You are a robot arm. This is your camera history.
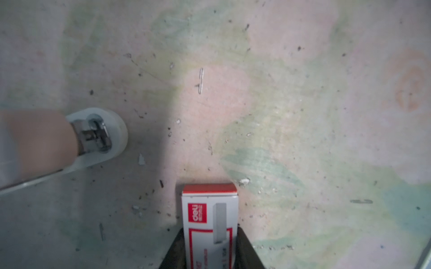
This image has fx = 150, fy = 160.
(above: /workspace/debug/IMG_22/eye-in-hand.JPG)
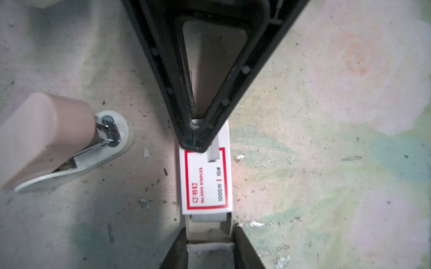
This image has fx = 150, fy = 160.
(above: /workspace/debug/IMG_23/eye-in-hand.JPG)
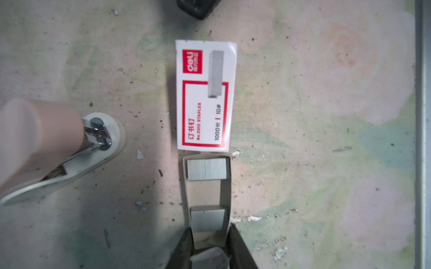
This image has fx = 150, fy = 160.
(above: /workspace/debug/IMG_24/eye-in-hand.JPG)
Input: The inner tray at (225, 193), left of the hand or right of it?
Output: right
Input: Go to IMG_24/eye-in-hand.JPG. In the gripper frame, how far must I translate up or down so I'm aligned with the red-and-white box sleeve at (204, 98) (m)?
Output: 0.07 up
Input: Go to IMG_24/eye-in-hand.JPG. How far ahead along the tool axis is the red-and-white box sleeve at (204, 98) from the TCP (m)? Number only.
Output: 0.02
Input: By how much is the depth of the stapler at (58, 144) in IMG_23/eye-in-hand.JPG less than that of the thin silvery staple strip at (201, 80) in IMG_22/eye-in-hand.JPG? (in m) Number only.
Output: 0.02
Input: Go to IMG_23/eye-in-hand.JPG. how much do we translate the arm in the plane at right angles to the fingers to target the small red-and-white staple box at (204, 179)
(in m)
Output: 0.00 left, then 0.03 up
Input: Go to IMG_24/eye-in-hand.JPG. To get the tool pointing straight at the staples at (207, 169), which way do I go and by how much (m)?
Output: 0.00 left, then 0.03 up
